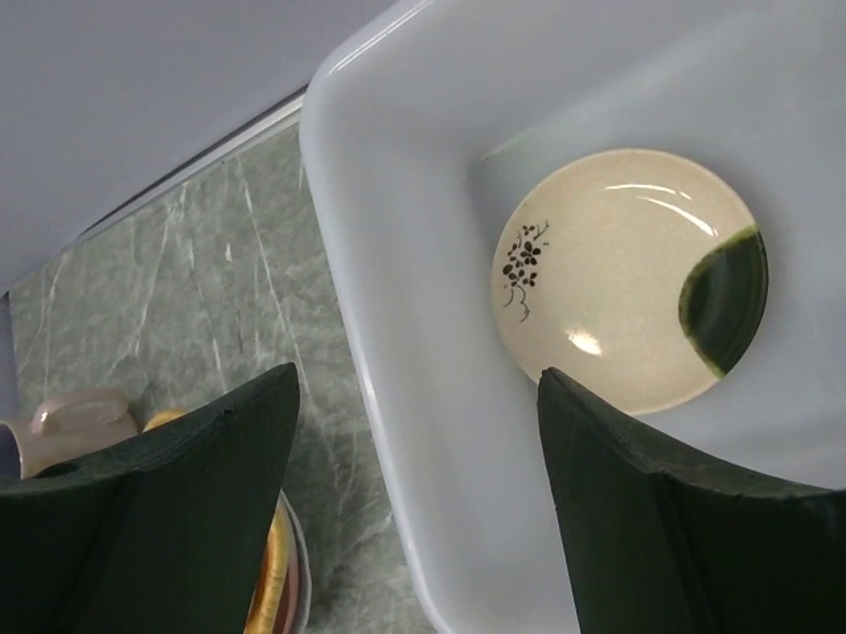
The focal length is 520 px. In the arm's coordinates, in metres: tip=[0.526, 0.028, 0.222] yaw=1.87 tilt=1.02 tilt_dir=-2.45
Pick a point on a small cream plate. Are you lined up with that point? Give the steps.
Small cream plate: at (629, 280)
Where the gripper would land if lowered straight down: (598, 354)
Offset right in the picture ≈ 0.019 m
Offset up in the picture ≈ 0.044 m
Picture right, in the arm's axes = (cos(yaw), sin(yaw)) = (cos(1.87), sin(1.87)) = (-0.295, 0.956)
Picture up, in the arm's axes = (-sin(yaw), cos(yaw)) = (-0.956, -0.295)
Move = offset right * picture right + offset up * picture up = 0.019 * (-0.295, 0.956) + 0.044 * (-0.956, -0.295) = (-0.048, 0.005) m
Target = tip + move = (0.526, 0.028) + (-0.048, 0.005) = (0.478, 0.033) m
Distance to move = sqrt((-0.048)^2 + 0.005^2) = 0.048 m
Lined up (within 0.02 m)? 0.048 >= 0.02, so no
